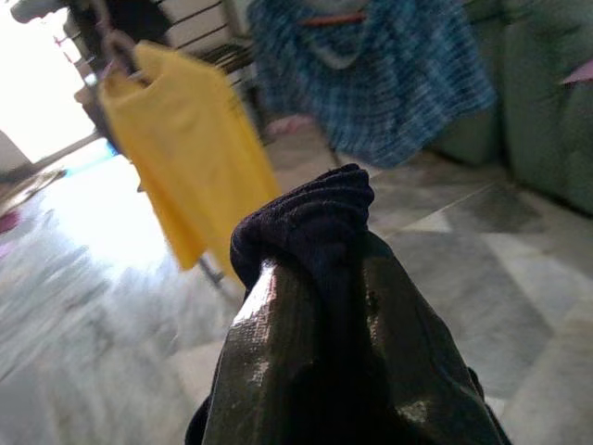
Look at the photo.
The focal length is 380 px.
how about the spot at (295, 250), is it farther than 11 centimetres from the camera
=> no
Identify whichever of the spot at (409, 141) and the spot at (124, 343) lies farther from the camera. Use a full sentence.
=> Ranking the spot at (409, 141) and the spot at (124, 343) by depth, the farther comes out as the spot at (124, 343).
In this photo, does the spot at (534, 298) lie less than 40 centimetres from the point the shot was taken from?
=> no
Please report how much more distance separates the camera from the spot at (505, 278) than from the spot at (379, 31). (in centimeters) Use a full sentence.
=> The depth of the spot at (505, 278) exceeds that of the spot at (379, 31) by 26.9 centimetres.
